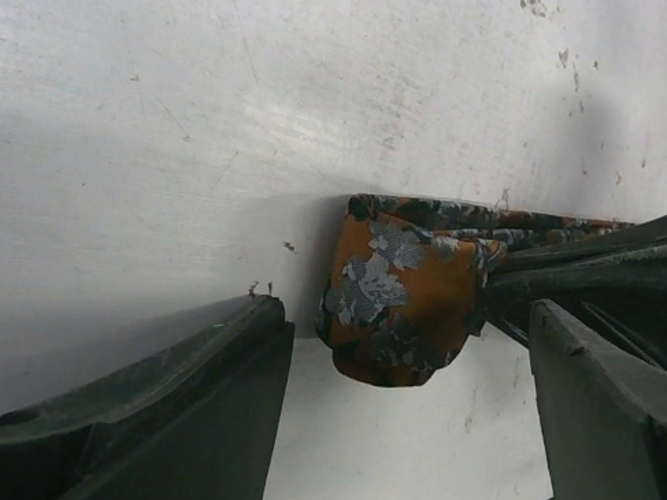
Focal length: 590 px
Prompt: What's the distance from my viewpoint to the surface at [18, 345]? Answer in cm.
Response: Approx. 12.0 cm.

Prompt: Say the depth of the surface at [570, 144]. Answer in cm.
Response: Approx. 25.5 cm.

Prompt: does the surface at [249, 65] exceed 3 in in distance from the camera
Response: Yes.

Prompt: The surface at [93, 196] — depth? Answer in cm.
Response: Approx. 12.3 cm.

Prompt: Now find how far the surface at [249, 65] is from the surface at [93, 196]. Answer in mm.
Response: Approx. 46 mm.

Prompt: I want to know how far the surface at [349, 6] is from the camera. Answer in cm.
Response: Approx. 15.7 cm.

